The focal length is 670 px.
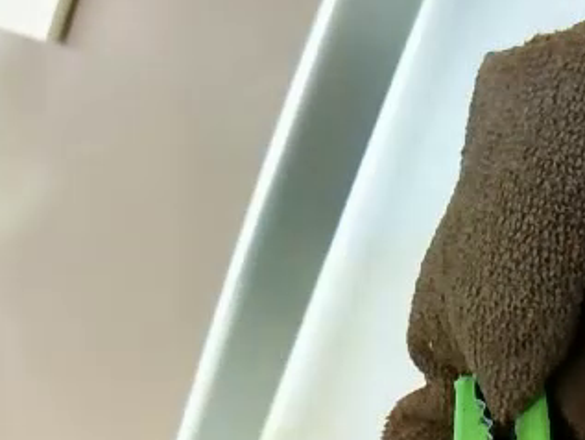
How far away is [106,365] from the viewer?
32.5 centimetres

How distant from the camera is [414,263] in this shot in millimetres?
189

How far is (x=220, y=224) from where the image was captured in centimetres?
26.2

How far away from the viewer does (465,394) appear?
124 mm

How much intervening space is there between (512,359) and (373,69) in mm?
114

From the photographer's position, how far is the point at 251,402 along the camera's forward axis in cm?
22.5

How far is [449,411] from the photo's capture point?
0.134 metres

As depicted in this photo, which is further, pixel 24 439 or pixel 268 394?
pixel 24 439

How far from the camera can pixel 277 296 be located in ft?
0.708

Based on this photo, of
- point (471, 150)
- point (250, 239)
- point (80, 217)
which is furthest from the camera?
point (80, 217)

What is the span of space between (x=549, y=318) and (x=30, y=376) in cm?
37.6

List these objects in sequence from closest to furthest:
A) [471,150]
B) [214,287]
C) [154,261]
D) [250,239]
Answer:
[471,150]
[250,239]
[214,287]
[154,261]

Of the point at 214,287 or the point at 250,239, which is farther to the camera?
the point at 214,287

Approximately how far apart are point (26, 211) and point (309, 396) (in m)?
0.297

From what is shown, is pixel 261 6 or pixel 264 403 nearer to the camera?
pixel 264 403

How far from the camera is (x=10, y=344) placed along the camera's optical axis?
0.440 m

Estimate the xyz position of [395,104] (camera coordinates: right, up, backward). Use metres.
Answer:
(0.031, 0.035, -0.200)

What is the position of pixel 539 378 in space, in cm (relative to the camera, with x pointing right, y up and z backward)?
(4.3, -2.8, -11.1)

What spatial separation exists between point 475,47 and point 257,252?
9.0 centimetres

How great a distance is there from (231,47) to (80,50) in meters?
0.170

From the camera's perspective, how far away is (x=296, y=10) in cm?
24.4

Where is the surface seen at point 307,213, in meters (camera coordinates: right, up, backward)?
(0.004, 0.002, -0.210)

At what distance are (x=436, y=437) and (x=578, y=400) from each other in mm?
33
